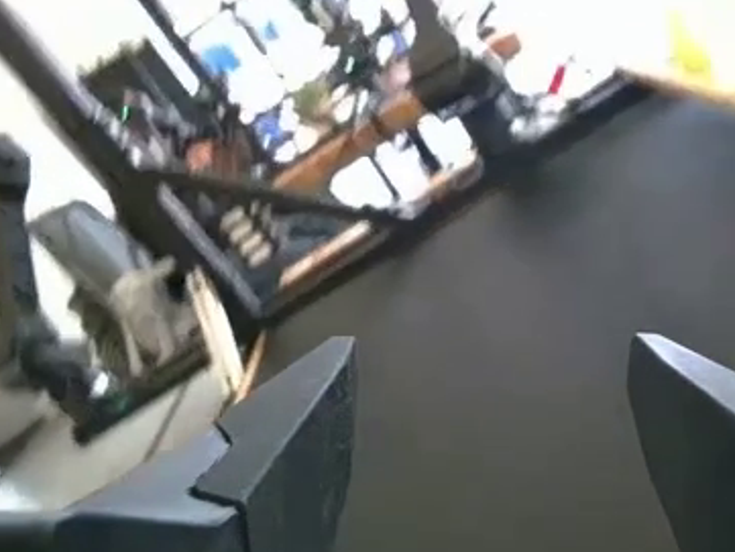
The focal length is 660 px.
What's the depth of the spot at pixel x=381, y=526 in this frame?
about 38.6 centimeters
Of the spot at pixel x=715, y=424 and the spot at pixel x=104, y=253, which is a longer way from the camera?
the spot at pixel x=104, y=253
What's the distance from my viewpoint to the spot at pixel x=453, y=383?
about 46.5 centimeters
What is the Euclidean distance between the spot at pixel x=381, y=526 and the spot at pixel x=104, y=253?
about 60.7 centimeters
What is the distance between the spot at pixel x=658, y=414 and the spot at pixel x=467, y=534, measured point to point?
about 26.5 centimeters
Which is closer to where the photo was taken from, the spot at pixel x=658, y=414 or the spot at pixel x=467, y=534?
the spot at pixel x=658, y=414
Straight-line distance, the spot at pixel x=581, y=449 to the spot at pixel x=715, y=424?
about 27.1 centimeters
